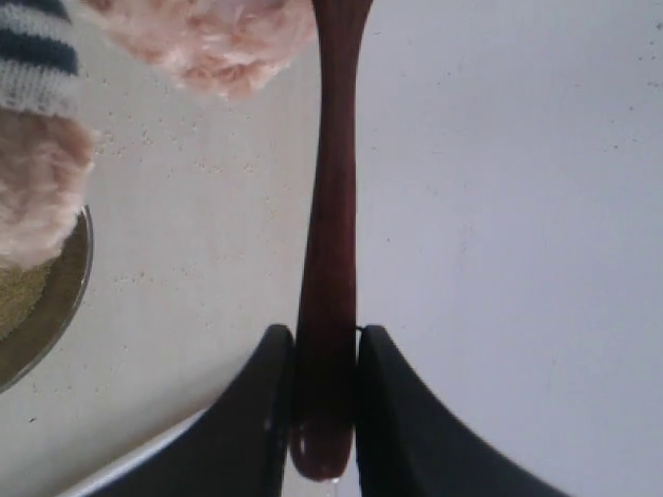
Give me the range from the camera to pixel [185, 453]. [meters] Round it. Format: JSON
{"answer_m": 0.07}
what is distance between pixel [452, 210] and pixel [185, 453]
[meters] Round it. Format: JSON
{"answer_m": 0.46}
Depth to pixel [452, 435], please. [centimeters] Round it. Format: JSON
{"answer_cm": 8}
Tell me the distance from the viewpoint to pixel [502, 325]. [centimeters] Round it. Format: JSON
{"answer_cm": 51}
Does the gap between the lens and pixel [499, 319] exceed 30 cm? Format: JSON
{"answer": true}
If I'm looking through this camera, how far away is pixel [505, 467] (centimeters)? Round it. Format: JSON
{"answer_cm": 7}
